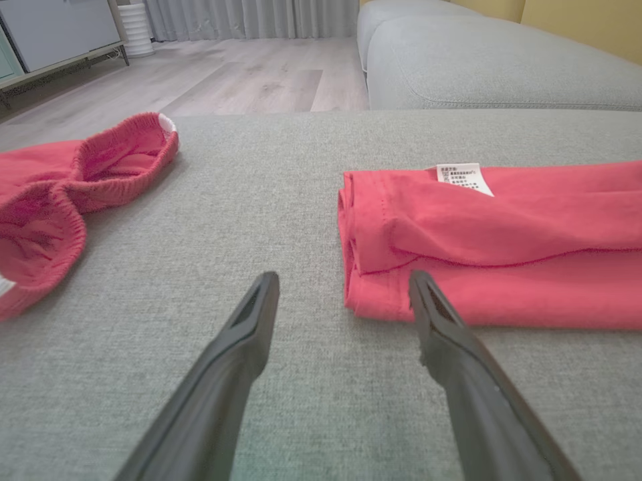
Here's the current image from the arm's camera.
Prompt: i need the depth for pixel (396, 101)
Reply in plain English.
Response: Pixel (396, 101) has a depth from the camera of 63.5 centimeters.

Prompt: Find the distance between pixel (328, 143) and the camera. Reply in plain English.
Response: The range from the camera to pixel (328, 143) is 27.7 centimeters.

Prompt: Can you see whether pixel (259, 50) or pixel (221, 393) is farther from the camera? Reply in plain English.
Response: Checking pixel (259, 50) against pixel (221, 393), the farther from the camera turns out to be pixel (259, 50).

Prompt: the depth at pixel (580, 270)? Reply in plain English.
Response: Looking through the camera, pixel (580, 270) is about 14.3 centimeters away.

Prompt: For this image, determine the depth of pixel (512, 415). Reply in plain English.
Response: The camera sees pixel (512, 415) at a depth of 5.7 centimeters.

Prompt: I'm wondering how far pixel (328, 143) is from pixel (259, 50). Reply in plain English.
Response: The segment joining pixel (259, 50) and pixel (328, 143) has a length of 293.1 centimeters.

